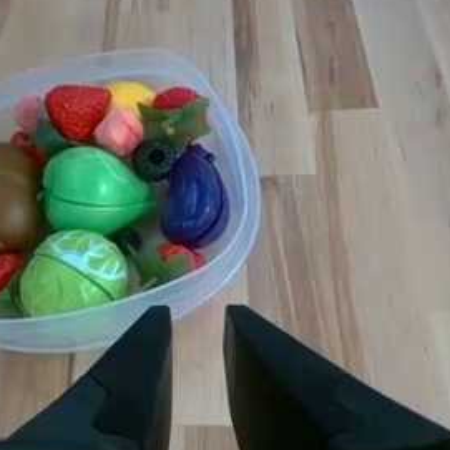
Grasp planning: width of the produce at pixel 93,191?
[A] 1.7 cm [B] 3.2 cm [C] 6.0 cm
[C] 6.0 cm

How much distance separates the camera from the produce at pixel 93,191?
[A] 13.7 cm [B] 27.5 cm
[B] 27.5 cm

